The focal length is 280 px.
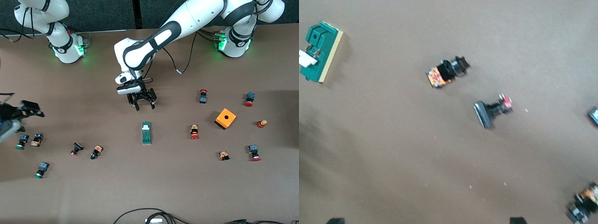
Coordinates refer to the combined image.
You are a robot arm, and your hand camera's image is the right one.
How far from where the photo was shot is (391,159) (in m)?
0.593

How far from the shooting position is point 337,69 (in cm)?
60.8

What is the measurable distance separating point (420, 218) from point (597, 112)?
0.400 meters

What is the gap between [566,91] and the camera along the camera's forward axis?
49.3cm

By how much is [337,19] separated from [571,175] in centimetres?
56.0

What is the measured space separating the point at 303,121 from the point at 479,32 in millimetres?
445

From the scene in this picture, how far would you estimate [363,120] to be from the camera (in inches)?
23.70

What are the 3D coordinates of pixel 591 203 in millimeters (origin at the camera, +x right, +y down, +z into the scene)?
(245, 156, 472)

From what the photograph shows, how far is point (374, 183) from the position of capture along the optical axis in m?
0.609

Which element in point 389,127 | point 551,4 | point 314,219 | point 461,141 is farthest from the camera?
point 314,219

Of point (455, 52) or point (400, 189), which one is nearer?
point (455, 52)

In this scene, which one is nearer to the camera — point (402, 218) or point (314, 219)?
point (402, 218)

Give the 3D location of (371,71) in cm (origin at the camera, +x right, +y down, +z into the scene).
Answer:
(-16.0, -8.4, 58.7)

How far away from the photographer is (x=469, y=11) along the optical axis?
0.525m

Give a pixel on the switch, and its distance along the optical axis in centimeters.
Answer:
(322, 51), 58.1 centimeters

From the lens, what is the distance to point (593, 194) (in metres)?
0.471

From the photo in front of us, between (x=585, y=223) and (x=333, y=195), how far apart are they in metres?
0.536

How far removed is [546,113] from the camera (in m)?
0.505
